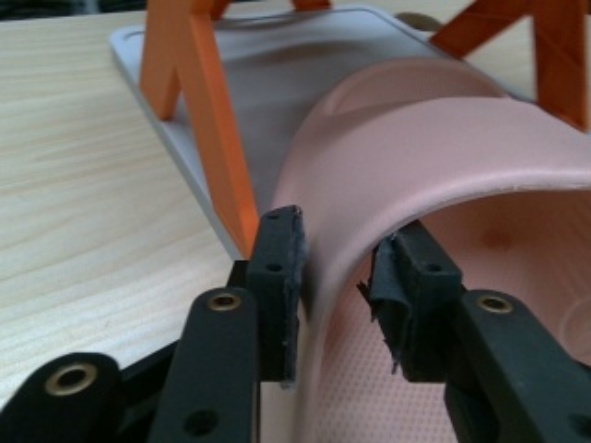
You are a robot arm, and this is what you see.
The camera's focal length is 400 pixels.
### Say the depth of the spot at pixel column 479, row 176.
around 3.3 inches

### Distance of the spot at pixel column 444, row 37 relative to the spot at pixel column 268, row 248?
around 11.9 inches

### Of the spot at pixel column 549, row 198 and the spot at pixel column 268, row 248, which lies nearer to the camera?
the spot at pixel column 268, row 248

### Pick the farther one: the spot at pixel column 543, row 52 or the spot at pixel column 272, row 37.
the spot at pixel column 272, row 37

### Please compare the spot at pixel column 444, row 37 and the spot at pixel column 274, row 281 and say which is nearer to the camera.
the spot at pixel column 274, row 281

